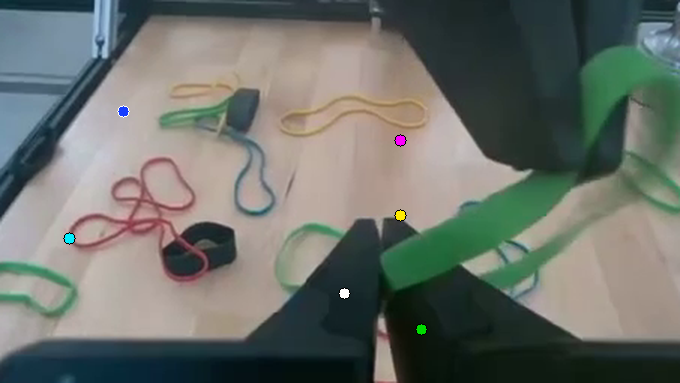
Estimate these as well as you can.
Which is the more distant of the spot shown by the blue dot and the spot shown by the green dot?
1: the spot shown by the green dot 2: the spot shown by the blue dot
2
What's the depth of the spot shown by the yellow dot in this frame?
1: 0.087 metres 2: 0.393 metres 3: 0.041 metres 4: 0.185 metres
2
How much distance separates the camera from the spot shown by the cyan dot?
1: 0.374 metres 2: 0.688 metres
1
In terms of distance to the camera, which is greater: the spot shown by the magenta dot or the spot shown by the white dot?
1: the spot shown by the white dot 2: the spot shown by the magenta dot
2
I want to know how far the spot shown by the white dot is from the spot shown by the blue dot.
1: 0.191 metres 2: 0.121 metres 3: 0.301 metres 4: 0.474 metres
4
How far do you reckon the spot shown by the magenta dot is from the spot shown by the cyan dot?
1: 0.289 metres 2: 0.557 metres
1
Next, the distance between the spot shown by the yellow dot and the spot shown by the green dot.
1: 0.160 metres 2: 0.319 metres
2
